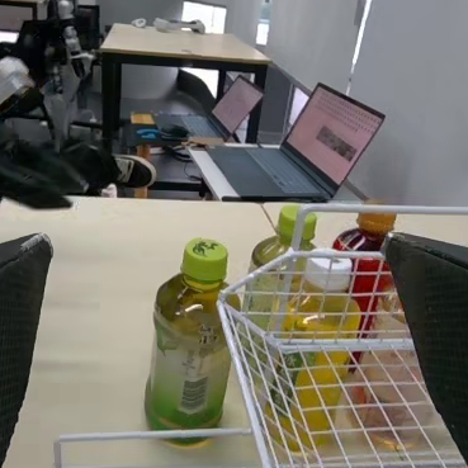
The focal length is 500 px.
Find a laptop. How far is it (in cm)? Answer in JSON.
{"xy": [335, 127], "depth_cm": 111.4}
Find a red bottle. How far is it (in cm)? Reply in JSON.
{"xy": [351, 241], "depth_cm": 41.5}
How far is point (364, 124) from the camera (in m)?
1.034
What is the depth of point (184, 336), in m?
0.329
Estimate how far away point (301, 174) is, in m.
1.153
